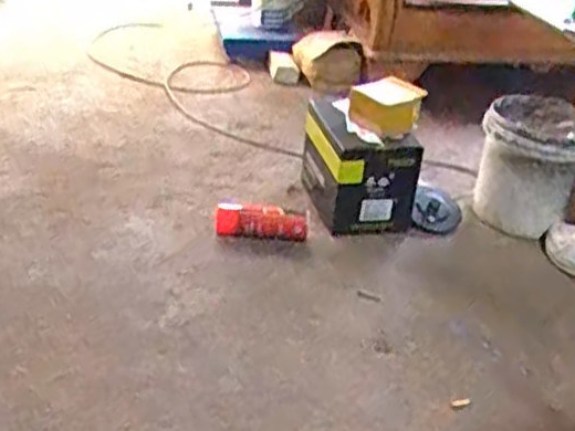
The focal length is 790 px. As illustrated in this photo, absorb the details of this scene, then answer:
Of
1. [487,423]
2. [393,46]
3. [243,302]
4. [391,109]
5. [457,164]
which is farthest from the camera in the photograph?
[393,46]

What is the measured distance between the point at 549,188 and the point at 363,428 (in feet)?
2.50

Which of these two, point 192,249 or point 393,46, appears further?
point 393,46

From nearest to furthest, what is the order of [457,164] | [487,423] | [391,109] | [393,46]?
1. [487,423]
2. [391,109]
3. [457,164]
4. [393,46]

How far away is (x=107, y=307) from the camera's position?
1442mm

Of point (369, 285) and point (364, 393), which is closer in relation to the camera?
point (364, 393)

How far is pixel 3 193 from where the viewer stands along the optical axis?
169.0 cm

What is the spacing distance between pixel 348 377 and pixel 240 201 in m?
0.52

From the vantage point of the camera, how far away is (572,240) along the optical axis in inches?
65.74

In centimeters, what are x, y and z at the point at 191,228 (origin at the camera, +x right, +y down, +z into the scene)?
(-20.9, 2.8, 171.0)

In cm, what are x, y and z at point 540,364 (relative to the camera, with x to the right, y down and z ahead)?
(45.2, 26.6, 141.9)

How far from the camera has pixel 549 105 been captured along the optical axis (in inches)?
71.48

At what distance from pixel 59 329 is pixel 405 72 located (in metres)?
1.62

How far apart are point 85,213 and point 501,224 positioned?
0.92m

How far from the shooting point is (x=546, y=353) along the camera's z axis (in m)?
1.44

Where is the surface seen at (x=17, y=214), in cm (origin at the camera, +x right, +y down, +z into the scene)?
(-57.0, -0.1, 164.1)

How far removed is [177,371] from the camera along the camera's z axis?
134.3 centimetres

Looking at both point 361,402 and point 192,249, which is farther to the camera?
point 192,249

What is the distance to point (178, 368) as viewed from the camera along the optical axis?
1.35m

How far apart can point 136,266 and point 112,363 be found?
313mm

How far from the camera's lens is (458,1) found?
2.41 meters

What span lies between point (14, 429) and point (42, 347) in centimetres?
17.4

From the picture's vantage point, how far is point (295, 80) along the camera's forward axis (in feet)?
8.54
